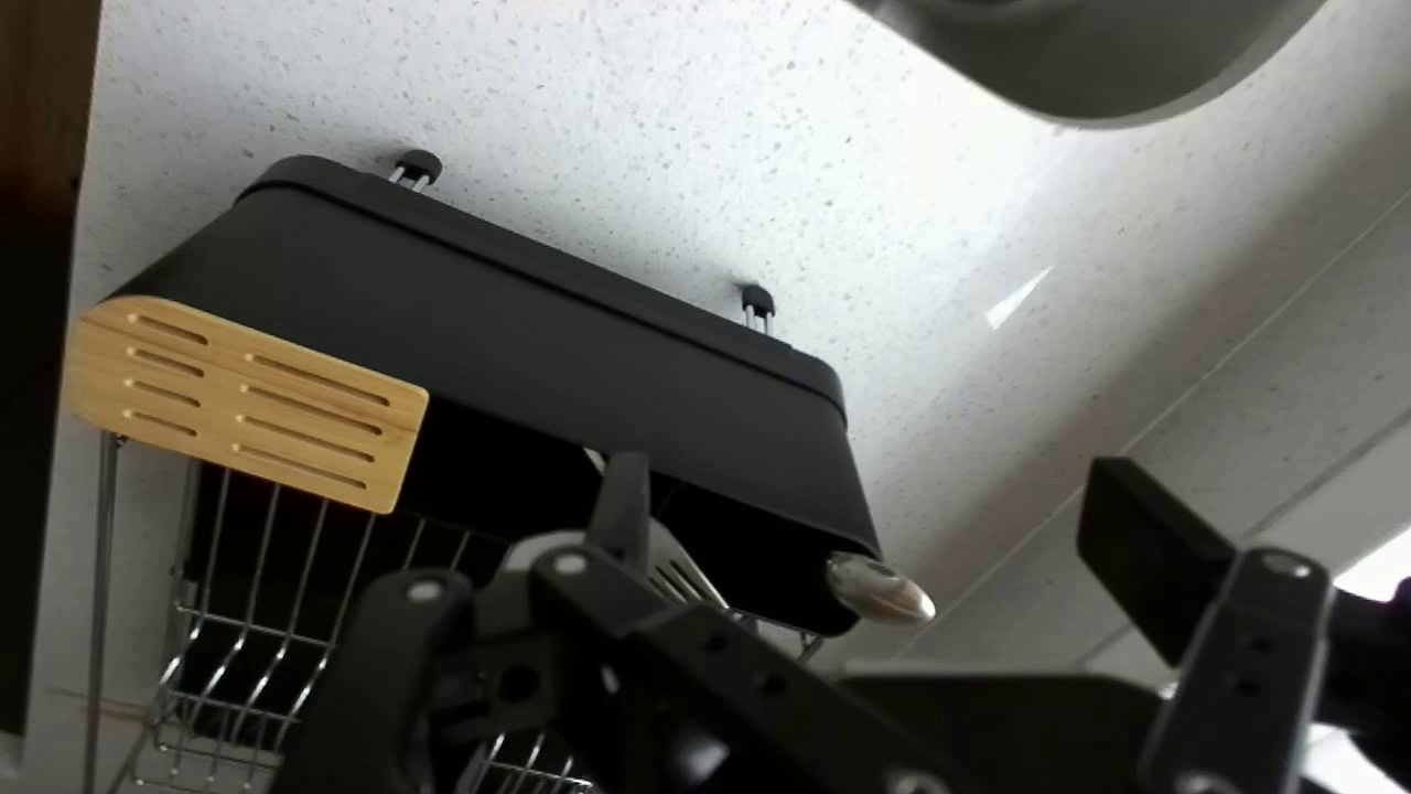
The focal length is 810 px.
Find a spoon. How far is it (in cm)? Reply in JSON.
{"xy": [876, 587], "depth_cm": 32.7}
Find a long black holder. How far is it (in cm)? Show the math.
Location: (496, 309)
Endpoints: (188, 239), (870, 515)
Span in the image = sqrt((870 - 188)**2 + (515 - 239)**2) = 736 px
Physical span ~ 27.9 cm
Distance = focal length * physical span / span in the image = 810 * 27.9 / 736 = 30.7 cm
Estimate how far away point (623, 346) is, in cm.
35.5
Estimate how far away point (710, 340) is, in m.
0.388
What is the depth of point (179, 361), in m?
0.264
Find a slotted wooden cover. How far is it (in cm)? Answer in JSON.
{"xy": [244, 401], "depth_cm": 27.3}
